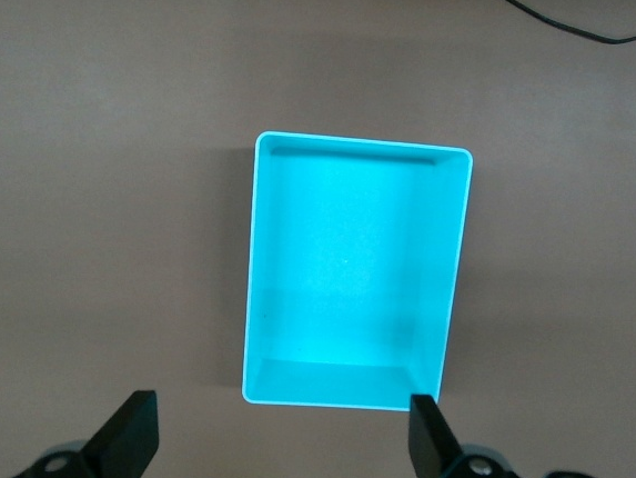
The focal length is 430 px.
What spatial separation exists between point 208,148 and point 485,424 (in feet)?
1.87

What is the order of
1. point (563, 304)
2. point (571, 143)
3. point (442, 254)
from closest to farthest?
1. point (442, 254)
2. point (571, 143)
3. point (563, 304)

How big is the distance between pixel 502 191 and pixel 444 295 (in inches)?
6.97

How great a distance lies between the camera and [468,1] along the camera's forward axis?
548mm

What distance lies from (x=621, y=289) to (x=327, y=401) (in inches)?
18.03

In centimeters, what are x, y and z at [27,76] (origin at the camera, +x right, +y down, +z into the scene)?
(-36.7, -20.5, 53.8)

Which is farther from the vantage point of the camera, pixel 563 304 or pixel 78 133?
pixel 563 304

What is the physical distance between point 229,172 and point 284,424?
0.37 meters

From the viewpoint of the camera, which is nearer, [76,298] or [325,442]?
[76,298]

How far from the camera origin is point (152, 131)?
1.823 feet

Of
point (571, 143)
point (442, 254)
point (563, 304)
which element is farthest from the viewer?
point (563, 304)

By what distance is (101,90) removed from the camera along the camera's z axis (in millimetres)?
545

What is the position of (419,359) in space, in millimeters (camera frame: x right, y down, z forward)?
(139, 166, 588)

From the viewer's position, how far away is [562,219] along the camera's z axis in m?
0.60

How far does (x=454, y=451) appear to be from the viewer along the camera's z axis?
0.11m

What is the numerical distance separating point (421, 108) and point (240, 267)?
1.055ft

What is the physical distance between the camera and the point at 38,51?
21.02 inches

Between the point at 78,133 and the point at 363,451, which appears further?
the point at 363,451

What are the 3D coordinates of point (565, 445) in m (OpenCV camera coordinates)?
(0.385, 0.321, 0.658)

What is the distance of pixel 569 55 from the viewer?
0.56 meters

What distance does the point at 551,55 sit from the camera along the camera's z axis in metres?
0.56

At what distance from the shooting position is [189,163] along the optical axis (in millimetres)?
565

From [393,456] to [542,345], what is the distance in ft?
0.91
